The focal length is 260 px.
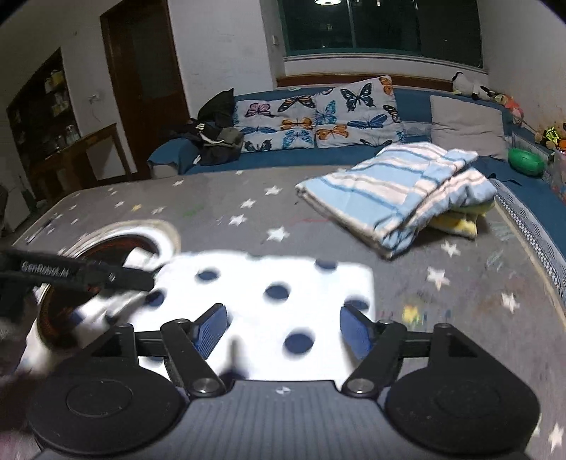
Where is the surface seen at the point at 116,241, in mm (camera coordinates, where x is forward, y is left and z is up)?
(380, 284, 6)

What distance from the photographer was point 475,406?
0.037 metres

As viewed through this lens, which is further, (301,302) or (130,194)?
(130,194)

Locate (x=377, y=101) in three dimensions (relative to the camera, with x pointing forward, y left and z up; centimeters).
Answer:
(147.2, -62.1, 95.0)

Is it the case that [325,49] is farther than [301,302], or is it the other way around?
[325,49]

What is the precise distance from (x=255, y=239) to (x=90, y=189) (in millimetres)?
704

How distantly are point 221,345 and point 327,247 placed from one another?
6.57 inches

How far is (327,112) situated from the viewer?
1.580 m

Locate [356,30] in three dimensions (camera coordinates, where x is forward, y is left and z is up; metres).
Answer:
(1.813, -0.702, 2.057)

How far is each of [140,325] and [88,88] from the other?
328.2cm

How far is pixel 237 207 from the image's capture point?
1.303 feet

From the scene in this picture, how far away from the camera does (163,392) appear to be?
0.049 metres

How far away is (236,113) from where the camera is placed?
5.770ft

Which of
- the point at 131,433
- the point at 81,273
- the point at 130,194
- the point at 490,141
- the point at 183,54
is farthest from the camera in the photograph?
the point at 183,54

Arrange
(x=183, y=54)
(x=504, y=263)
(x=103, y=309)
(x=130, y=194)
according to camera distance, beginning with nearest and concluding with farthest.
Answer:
(x=103, y=309) → (x=504, y=263) → (x=130, y=194) → (x=183, y=54)

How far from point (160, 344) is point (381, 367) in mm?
73

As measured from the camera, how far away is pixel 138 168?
253.6cm

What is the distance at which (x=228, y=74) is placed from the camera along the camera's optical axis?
1765 millimetres

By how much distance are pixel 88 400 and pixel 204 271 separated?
0.187 meters

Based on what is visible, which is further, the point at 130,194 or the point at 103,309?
the point at 130,194

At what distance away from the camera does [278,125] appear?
5.409 ft

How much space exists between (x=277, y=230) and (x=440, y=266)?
20.2cm

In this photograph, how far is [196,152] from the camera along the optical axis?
1544 mm
